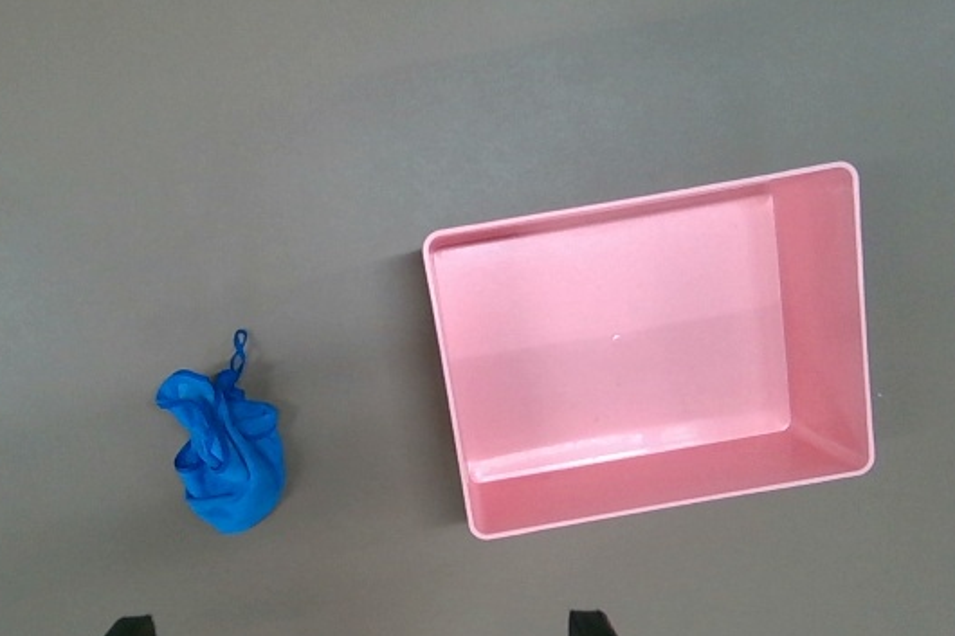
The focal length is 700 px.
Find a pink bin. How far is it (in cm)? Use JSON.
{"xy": [651, 352], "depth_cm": 62.8}
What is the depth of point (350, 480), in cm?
65.3
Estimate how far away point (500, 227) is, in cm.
56.3
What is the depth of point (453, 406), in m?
0.562
